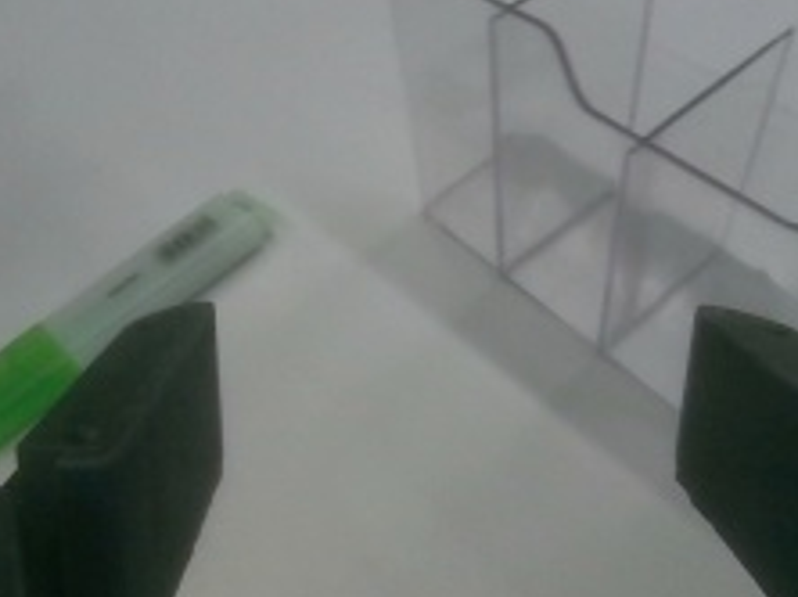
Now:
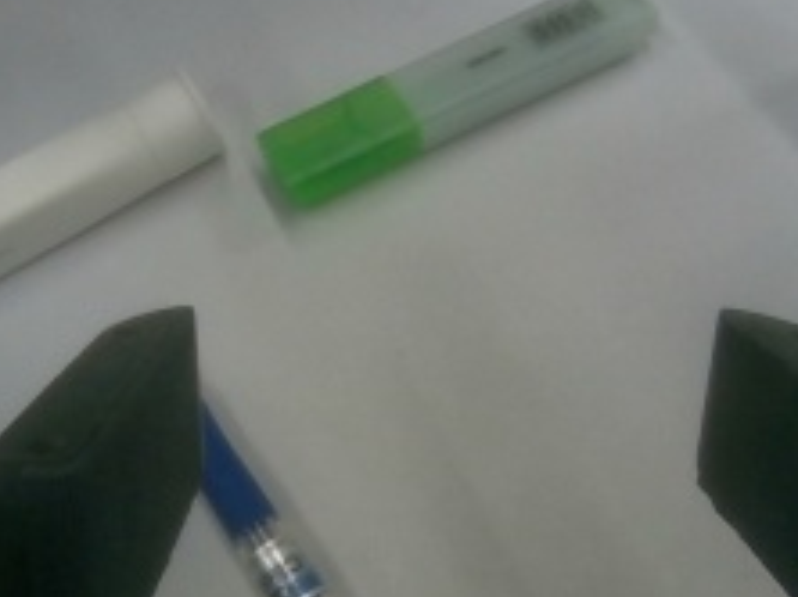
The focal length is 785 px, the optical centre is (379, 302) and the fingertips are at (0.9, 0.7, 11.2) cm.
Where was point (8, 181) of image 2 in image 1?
out of view
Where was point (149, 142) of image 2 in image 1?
out of view
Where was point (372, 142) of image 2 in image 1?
[35, 380]
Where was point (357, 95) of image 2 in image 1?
[17, 344]
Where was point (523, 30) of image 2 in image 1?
[153, 255]
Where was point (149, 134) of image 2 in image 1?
out of view
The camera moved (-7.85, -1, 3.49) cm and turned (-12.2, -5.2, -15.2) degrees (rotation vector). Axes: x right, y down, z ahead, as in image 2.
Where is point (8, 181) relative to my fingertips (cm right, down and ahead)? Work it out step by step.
Match in image 1: out of view, so can't triangulate
Depth ~ 20.6 cm
Right of the camera = (x - centre x) * depth / focal length = (8 - 379) * 20.6 / 785 = -9.7 cm
Down from the camera = (y - centre y) * depth / focal length = (181 - 302) * 20.6 / 785 = -3.2 cm
Offset = (right, down, depth) - fingertips = (-9.7, -3.2, 20.6) - (0.9, 0.7, 11.2) = (-10.6, -3.9, 9.4) cm
Between the fingers? no
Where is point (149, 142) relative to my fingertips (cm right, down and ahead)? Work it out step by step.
Match in image 1: out of view, so can't triangulate
Depth ~ 20.8 cm
Right of the camera = (x - centre x) * depth / focal length = (149 - 379) * 20.8 / 785 = -6.1 cm
Down from the camera = (y - centre y) * depth / focal length = (142 - 302) * 20.8 / 785 = -4.2 cm
Offset = (right, down, depth) - fingertips = (-6.1, -4.2, 20.8) - (0.9, 0.7, 11.2) = (-7.0, -4.9, 9.6) cm
Between the fingers? no
